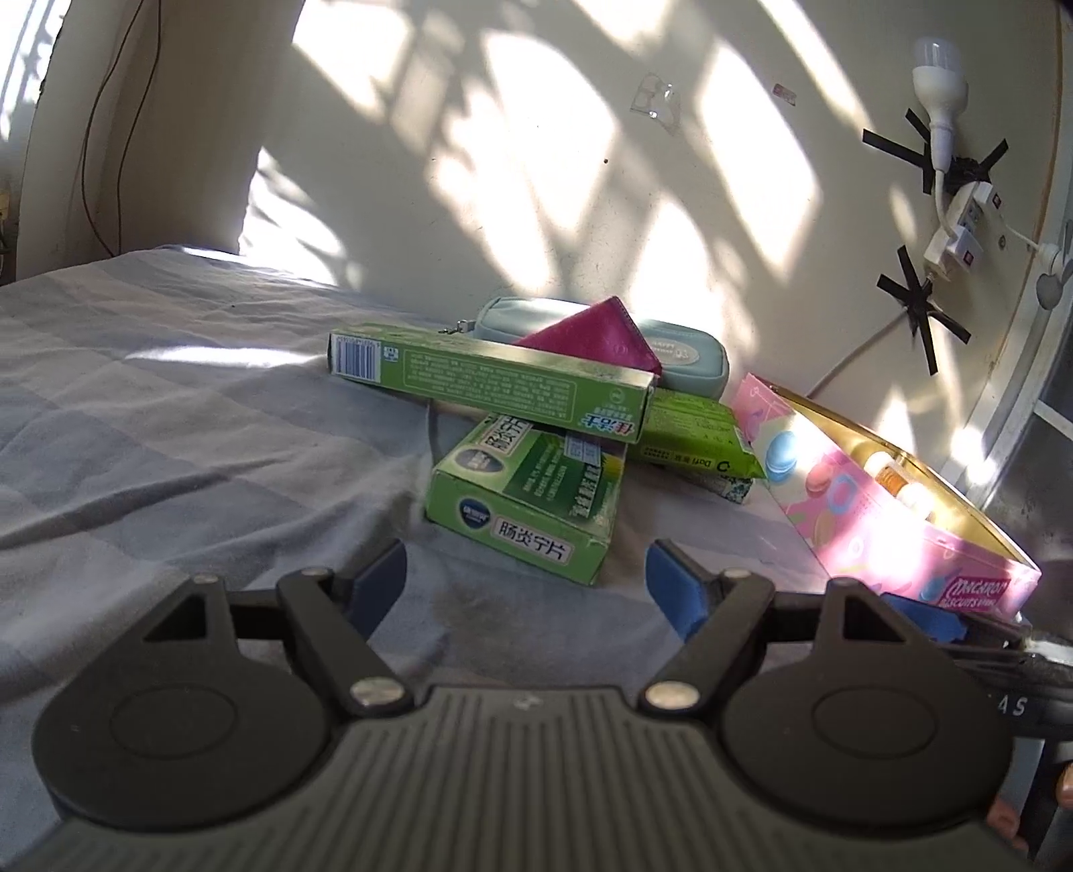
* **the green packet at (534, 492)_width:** 0.081 m
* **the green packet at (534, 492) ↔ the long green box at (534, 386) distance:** 0.072 m
